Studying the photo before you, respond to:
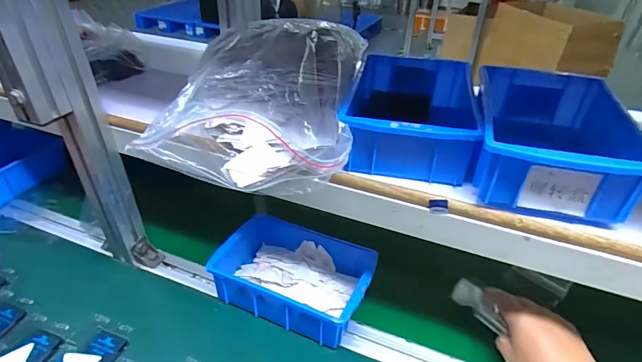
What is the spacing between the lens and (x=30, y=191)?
0.70 meters

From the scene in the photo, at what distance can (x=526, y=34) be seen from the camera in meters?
2.06

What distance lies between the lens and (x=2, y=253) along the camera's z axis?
0.60 m

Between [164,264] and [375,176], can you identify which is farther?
[164,264]

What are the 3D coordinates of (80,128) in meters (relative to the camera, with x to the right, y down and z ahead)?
(-0.279, -0.061, 0.471)

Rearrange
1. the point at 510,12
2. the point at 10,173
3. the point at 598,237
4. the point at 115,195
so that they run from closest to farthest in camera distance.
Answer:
the point at 598,237
the point at 115,195
the point at 10,173
the point at 510,12

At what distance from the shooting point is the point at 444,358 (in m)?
0.50

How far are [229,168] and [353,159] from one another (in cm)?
12.7

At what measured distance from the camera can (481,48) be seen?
2.55 m

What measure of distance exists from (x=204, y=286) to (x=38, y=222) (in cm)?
32.0

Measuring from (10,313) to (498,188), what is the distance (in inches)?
23.87

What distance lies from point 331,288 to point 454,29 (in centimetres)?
247.4

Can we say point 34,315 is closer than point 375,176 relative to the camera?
No

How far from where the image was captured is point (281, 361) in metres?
0.48

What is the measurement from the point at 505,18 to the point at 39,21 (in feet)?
7.48

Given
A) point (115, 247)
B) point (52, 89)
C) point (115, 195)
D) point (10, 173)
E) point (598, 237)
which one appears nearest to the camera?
point (598, 237)

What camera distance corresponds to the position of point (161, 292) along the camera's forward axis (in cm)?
57.7

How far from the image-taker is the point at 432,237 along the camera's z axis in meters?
0.41

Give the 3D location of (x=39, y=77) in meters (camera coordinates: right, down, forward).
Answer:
(-0.282, -0.103, 0.407)

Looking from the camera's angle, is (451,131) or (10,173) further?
(10,173)

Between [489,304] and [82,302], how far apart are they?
542 millimetres

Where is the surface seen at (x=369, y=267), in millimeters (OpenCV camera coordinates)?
(63, 114, 530)

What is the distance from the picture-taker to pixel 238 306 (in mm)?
538
